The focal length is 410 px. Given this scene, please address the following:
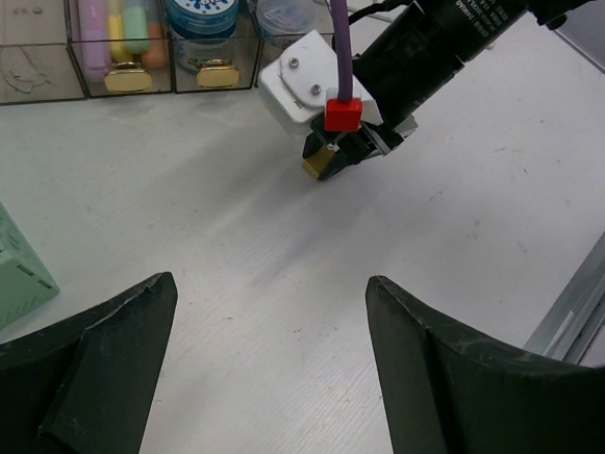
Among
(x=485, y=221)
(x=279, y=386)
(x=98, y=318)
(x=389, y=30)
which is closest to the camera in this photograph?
(x=98, y=318)

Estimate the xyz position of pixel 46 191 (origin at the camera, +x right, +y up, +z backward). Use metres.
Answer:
(-0.216, 0.030, -0.334)

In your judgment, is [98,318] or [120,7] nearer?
[98,318]

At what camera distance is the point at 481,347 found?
8.2 cm

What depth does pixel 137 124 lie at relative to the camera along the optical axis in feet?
1.238

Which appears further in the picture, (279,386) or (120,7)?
(120,7)

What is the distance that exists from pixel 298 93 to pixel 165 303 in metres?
0.139

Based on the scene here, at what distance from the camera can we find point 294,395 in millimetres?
319

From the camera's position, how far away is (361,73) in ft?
0.949

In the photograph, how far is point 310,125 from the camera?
0.763 feet

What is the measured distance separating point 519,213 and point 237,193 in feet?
0.970

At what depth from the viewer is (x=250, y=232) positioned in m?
0.362

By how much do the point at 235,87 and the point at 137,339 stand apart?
348 millimetres

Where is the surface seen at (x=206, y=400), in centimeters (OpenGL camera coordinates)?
(-7.3, -13.1, -30.2)

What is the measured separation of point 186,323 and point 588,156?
0.493 m

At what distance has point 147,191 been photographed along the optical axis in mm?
355

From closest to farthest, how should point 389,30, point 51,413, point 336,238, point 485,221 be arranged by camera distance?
point 51,413 < point 389,30 < point 336,238 < point 485,221

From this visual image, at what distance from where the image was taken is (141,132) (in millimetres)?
375

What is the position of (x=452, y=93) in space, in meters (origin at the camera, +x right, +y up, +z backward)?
(0.174, 0.156, -0.486)

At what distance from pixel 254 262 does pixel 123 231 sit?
113mm

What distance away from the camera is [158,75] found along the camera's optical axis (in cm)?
37.1

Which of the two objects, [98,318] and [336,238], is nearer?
[98,318]

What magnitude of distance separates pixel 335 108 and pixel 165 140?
0.218 meters
